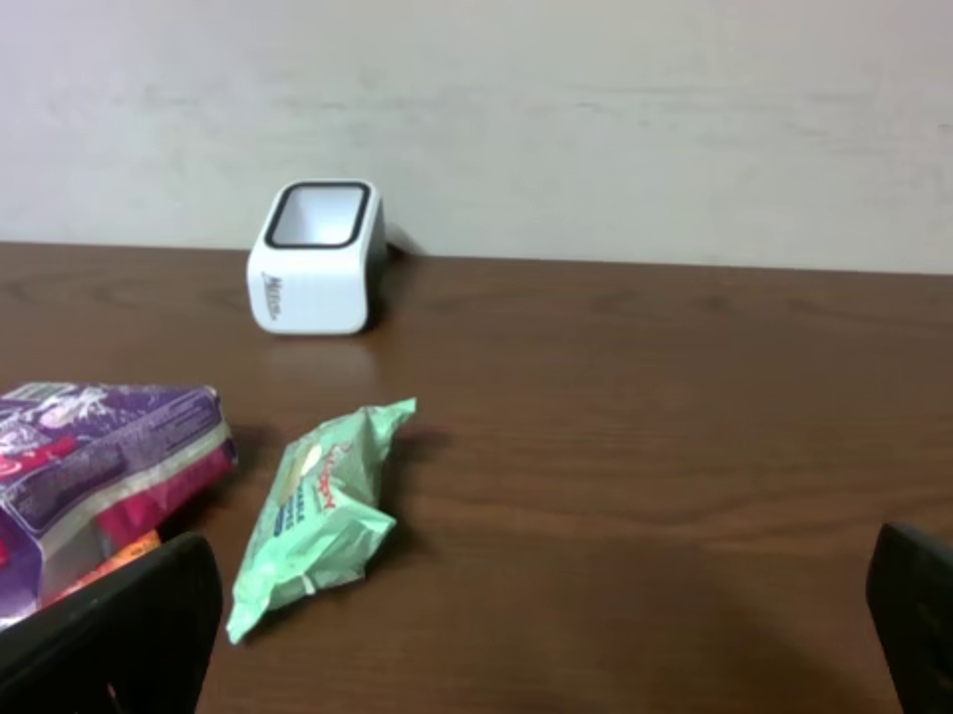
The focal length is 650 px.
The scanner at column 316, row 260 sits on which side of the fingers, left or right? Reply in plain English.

To grasp the scanner at column 316, row 260, the jaws have to slide left.

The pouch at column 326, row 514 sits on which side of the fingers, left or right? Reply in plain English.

To grasp the pouch at column 326, row 514, the jaws have to slide left.

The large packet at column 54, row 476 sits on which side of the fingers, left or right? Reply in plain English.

To grasp the large packet at column 54, row 476, the jaws have to slide left.

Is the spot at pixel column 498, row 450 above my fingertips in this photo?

Yes.

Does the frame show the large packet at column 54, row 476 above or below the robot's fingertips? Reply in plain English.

In the frame, the large packet at column 54, row 476 is above the robot's fingertips.

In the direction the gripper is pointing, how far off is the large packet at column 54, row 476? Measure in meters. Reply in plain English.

Looking down the gripper's axis, the fingertips are behind the large packet at column 54, row 476 by 0.135 meters.

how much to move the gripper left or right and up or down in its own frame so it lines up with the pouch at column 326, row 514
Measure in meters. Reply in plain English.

In the gripper's own frame, pointing the fingers straight at the pouch at column 326, row 514 calls for a shift of 0.086 meters to the left and 0.099 meters down.

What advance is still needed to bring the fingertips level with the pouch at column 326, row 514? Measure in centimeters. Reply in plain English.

The fingertips would draw even with the pouch at column 326, row 514 after a forward move of 14.1 centimeters.

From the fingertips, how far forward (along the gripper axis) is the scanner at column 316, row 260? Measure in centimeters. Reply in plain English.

The axial distance from the jaws to the scanner at column 316, row 260 is 36.8 centimeters.

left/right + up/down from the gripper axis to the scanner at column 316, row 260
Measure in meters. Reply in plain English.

To center the scanner at column 316, row 260 on the tool axis, the gripper moves 0.156 meters to the left and 0.057 meters down.

